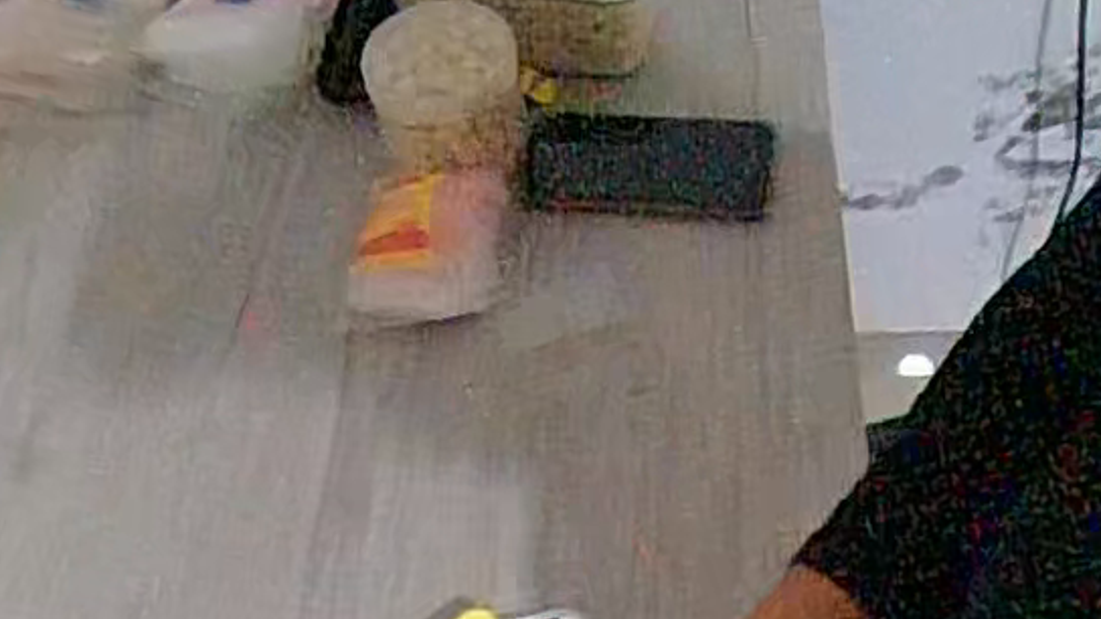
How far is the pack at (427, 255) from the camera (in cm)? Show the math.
Edges: (352, 247), (503, 247)
Physical span ≈ 9.1 cm
Apparent span = 503 - 352 = 151 px
Focal length ≈ 1250 px
Depth = focal length * physical span / apparent span = 1250 * 9.1 / 151 = 75.3 cm
